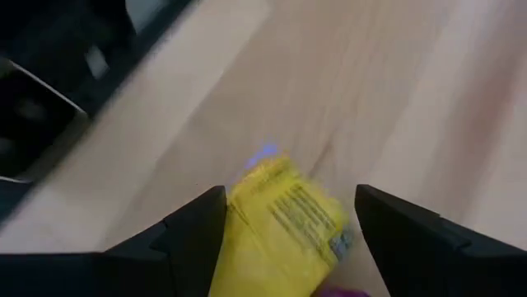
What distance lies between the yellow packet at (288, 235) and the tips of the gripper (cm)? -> 1.7
